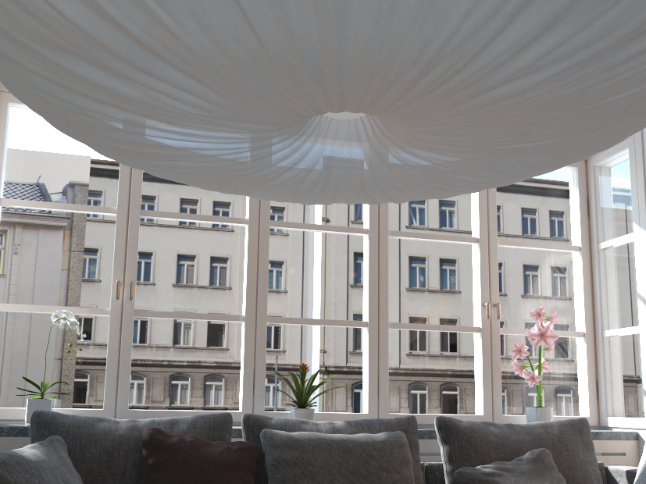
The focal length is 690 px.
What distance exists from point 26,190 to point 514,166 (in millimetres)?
62273

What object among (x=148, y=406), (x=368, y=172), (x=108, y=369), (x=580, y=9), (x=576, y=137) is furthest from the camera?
(x=148, y=406)

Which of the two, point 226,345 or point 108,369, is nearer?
point 108,369

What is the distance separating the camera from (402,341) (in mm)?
53185

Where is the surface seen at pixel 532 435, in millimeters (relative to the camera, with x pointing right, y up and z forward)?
(995, -918, 3247)

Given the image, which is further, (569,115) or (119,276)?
(119,276)

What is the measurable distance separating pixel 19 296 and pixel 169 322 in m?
12.5

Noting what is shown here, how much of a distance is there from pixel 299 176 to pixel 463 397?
170 feet

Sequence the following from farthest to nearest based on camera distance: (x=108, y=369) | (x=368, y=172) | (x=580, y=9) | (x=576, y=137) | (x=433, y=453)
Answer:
(x=433, y=453), (x=108, y=369), (x=368, y=172), (x=576, y=137), (x=580, y=9)

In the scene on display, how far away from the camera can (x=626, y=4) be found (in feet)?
3.30

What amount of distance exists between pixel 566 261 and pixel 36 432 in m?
52.5

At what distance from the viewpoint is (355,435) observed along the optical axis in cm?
293

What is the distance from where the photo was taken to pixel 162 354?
188 ft

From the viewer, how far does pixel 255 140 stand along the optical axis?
1.39 metres

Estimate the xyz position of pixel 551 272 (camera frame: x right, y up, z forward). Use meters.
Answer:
(17.03, -2.32, 51.65)

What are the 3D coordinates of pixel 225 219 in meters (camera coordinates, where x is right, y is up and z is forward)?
(-0.53, 0.12, 3.74)

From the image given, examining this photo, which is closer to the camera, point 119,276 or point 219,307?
point 119,276

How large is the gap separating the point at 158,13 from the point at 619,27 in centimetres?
67

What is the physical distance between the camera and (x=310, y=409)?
3404 millimetres

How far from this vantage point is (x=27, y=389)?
181ft

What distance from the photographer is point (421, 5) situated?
0.96 m

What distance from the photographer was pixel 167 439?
2.72 metres

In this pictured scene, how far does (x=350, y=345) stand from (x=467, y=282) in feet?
33.8
